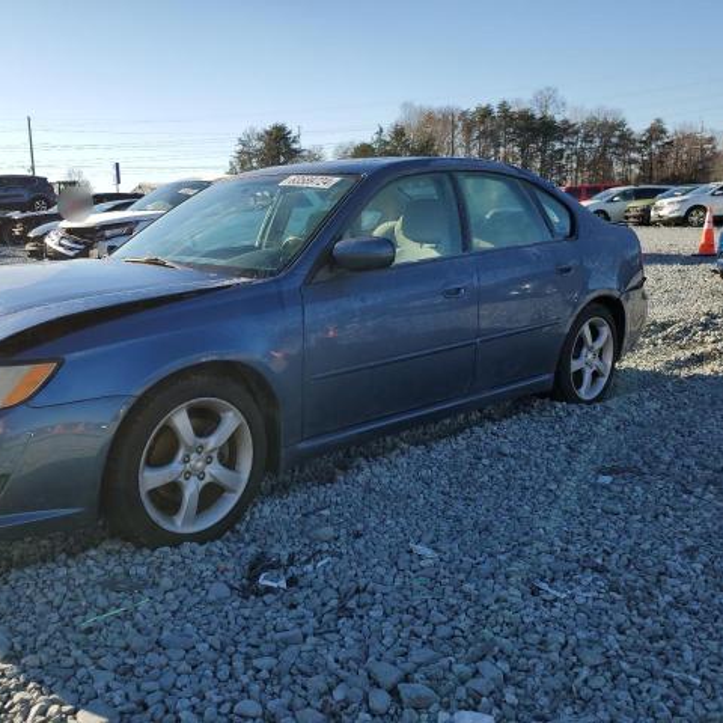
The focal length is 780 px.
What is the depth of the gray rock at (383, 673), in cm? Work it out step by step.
Edge pixels: (368, 673), (403, 673)
True size: about 9.9 cm
Size in pixels = 403 - 368 = 35 px
Distance = focal length * true size / size in pixels = 780 * 9.9 / 35 = 220.6 cm
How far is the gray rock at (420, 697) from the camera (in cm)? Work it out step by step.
Edge pixels: (398, 696), (437, 696)
True size: about 10.4 cm
Size in pixels = 437 - 398 = 39 px
Distance = focal length * true size / size in pixels = 780 * 10.4 / 39 = 208.0 cm
